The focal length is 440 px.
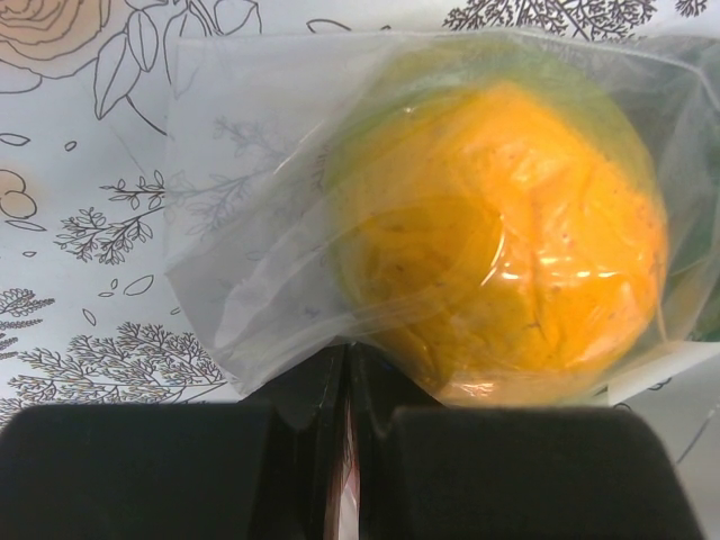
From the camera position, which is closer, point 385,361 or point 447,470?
point 447,470

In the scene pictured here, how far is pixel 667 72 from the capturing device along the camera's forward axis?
10.7 cm

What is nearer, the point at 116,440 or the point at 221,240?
the point at 116,440

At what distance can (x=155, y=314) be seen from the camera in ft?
0.449

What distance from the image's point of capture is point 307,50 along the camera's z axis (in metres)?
0.093

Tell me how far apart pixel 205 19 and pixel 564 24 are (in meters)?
0.077

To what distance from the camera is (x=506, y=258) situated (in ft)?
0.282

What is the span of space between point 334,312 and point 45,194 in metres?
0.077

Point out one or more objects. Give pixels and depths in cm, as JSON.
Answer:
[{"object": "yellow-orange fruit", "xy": [507, 236], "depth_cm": 8.5}]

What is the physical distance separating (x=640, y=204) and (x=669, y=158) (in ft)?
0.157

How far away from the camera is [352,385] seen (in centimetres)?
9.0

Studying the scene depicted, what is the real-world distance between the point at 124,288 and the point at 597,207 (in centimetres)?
12.3

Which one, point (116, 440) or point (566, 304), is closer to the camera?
point (116, 440)

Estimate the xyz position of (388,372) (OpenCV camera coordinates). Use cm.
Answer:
(0.8, 2.1, 9.5)

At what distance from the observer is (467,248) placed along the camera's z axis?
8.7 cm

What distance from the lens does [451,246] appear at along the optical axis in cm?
8.8

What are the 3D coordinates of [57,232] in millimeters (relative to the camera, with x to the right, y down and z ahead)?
(-75, -11, 112)

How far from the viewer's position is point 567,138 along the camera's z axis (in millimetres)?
83
